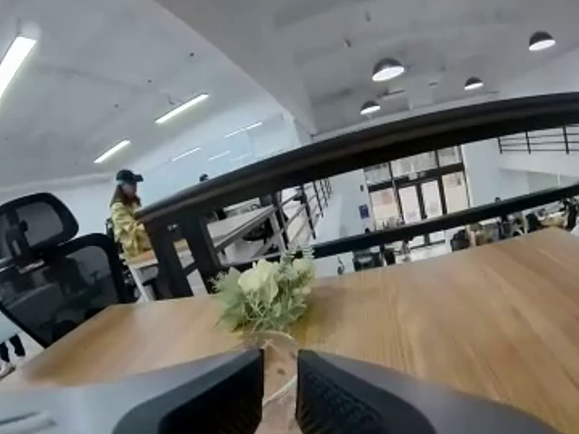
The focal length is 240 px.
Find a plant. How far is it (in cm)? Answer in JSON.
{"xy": [261, 298], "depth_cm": 36.7}
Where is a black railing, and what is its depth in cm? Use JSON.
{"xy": [465, 124], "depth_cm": 42.6}
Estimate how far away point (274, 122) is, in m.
5.06
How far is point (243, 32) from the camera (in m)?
1.87
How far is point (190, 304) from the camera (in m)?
0.56
